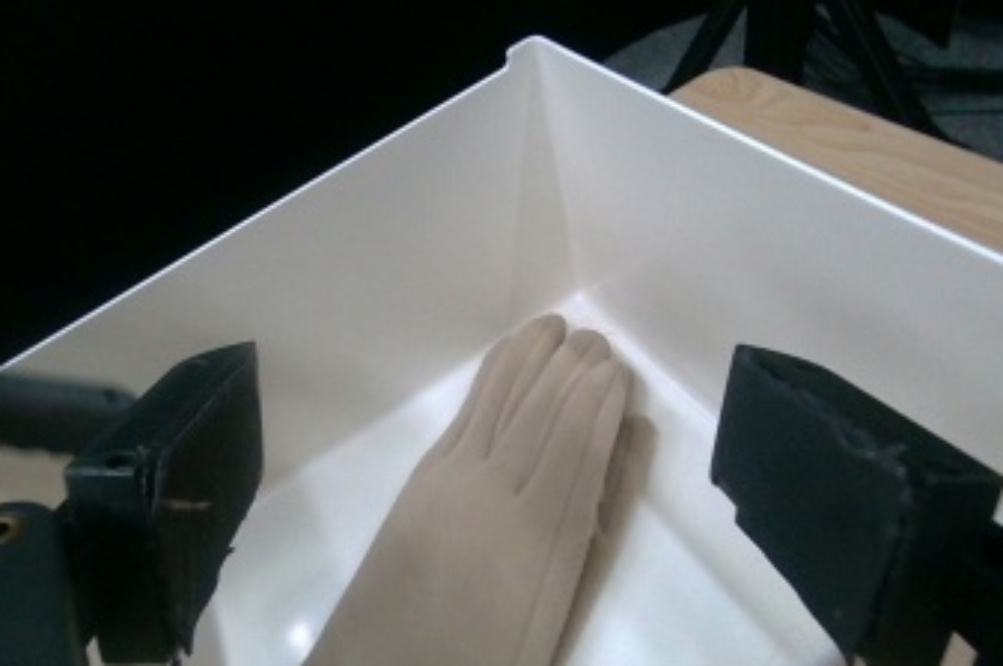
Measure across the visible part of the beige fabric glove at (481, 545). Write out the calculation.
Actual span ≈ 7.7 cm
Edge pixels: (400, 499), (571, 597)
Apparent span = √((571 - 400)² + (597 - 499)²) = 197 px
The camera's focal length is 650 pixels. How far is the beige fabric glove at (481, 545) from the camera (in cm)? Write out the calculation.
Depth = focal length × actual span / apparent span = 650 × 7.7 / 197 = 25.4 cm
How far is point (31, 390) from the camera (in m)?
0.158
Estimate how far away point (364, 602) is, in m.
0.255
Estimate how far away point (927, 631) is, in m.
0.068
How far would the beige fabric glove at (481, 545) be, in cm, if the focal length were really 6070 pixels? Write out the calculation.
Depth = focal length × actual span / apparent span = 6070 × 7.7 / 197 = 237.3 cm
